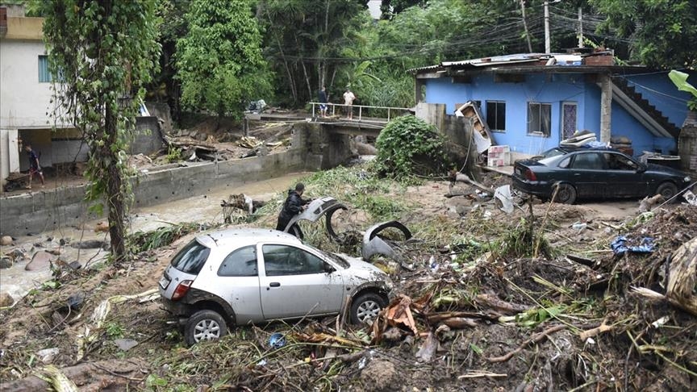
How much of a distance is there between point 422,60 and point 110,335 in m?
32.8

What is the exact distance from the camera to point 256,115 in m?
39.9

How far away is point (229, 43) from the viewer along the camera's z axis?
35.7m

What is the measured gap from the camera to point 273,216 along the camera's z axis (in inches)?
682

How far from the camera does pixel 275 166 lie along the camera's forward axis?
113 feet

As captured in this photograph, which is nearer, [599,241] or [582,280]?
[582,280]

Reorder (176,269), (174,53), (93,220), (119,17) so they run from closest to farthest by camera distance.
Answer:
(176,269), (119,17), (93,220), (174,53)

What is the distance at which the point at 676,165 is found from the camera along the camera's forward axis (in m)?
20.4

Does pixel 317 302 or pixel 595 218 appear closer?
pixel 317 302

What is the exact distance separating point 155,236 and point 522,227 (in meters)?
9.35

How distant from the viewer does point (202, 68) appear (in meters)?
35.5

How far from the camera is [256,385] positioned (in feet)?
25.6

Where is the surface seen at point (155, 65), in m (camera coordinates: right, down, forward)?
(-3.81, -2.57, 14.30)

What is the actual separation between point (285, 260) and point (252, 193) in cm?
2120

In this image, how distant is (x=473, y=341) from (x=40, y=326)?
6404mm

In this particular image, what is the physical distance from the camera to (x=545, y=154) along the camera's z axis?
1864 cm

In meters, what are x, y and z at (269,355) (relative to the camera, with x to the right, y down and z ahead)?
(-0.92, 1.86, 8.45)

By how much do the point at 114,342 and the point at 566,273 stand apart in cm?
600

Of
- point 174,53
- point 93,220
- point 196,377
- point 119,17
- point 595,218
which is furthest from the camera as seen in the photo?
point 174,53

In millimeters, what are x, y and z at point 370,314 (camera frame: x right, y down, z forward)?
(301, 1603, 9836)

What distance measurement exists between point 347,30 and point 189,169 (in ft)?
45.1

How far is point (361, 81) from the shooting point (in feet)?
134
